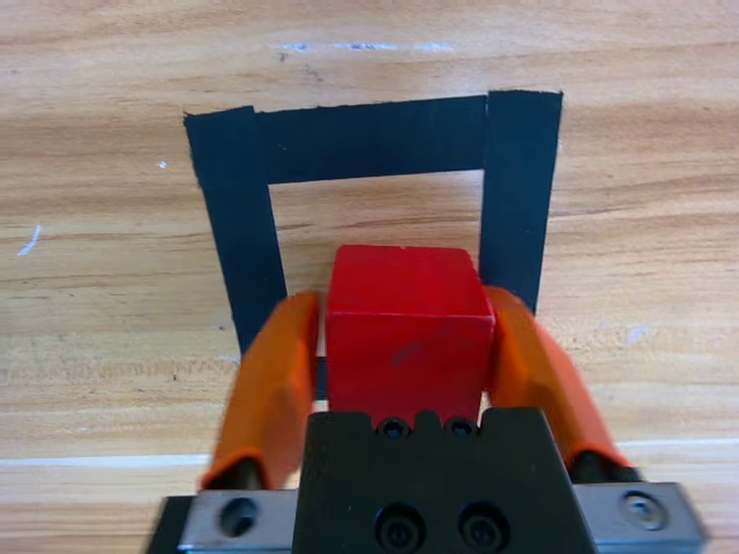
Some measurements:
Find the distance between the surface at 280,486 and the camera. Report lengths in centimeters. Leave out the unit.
8.7

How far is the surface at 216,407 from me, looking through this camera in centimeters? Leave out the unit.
17.3

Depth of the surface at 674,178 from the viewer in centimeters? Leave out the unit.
12.9

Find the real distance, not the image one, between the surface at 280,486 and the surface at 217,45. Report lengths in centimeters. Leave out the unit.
10.7

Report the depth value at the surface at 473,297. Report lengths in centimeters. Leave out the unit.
11.2

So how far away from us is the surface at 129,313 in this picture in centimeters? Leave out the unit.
15.4

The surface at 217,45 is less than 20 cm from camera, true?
yep

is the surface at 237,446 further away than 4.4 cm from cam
yep

